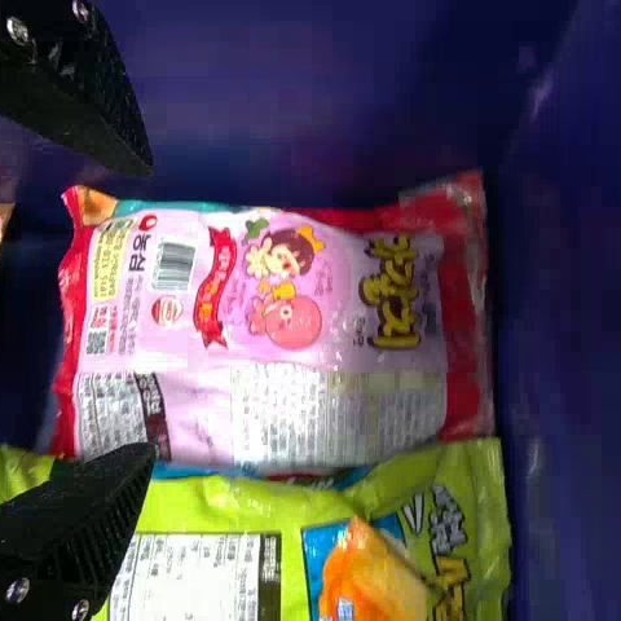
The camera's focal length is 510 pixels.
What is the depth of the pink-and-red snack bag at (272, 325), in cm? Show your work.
Actual size ≈ 21.6 cm
Opposite edges: (65, 332), (484, 318)
Size in the image = sqrt((484 - 65)^2 + (332 - 318)^2) = 419 px
Distance = focal length * actual size / size in the image = 510 * 21.6 / 419 = 26.3 cm
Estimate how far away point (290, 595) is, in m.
0.20
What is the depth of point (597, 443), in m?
0.18
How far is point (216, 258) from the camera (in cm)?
25.7
